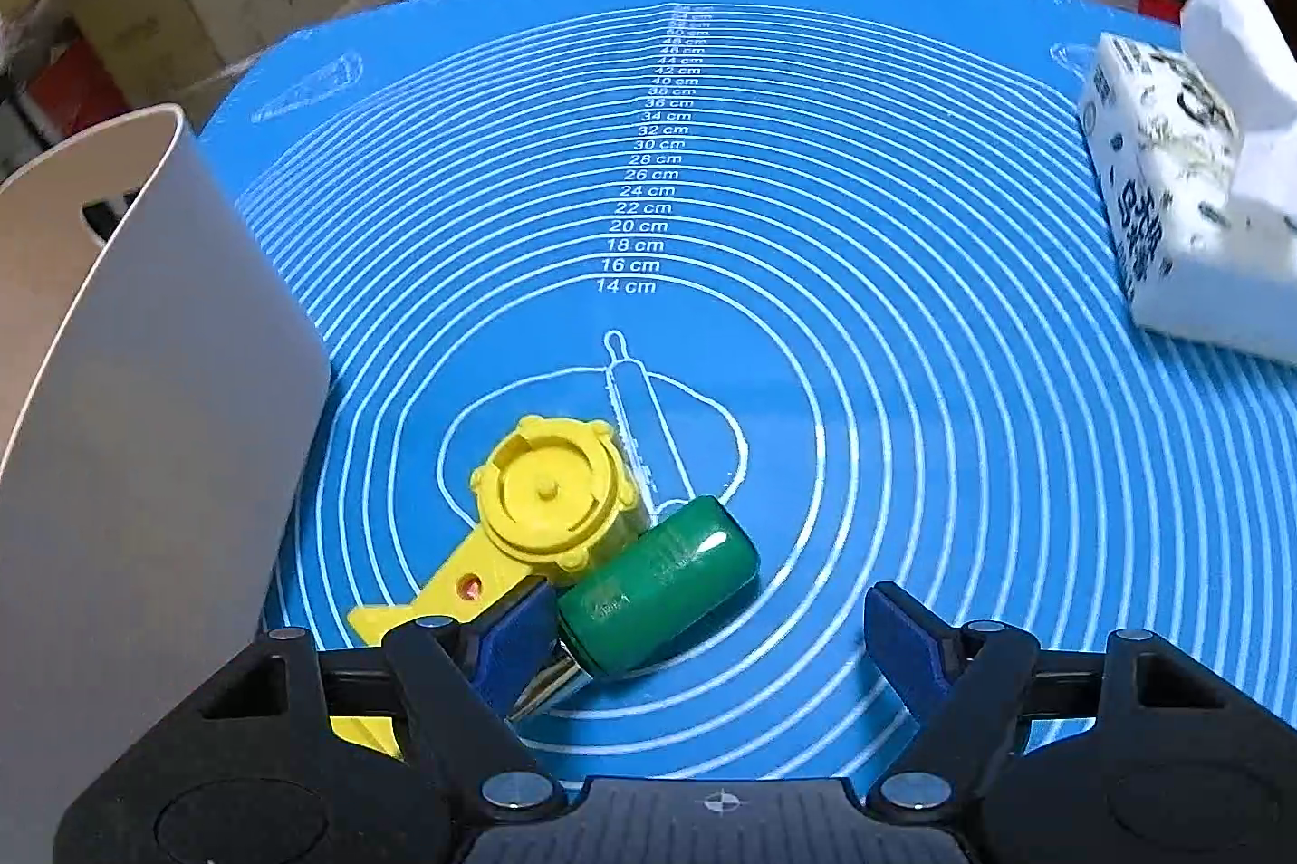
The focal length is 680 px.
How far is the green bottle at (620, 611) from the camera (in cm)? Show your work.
True span ~ 2.6 cm
Edge pixels: (591, 573), (653, 656)
Apparent span = sqrt((653 - 591)**2 + (656 - 573)**2) = 104 px
Distance from the camera = focal length * true span / apparent span = 680 * 2.6 / 104 = 17.0 cm
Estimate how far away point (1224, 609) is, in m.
0.167
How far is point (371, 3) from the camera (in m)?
0.783
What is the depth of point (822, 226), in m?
0.241
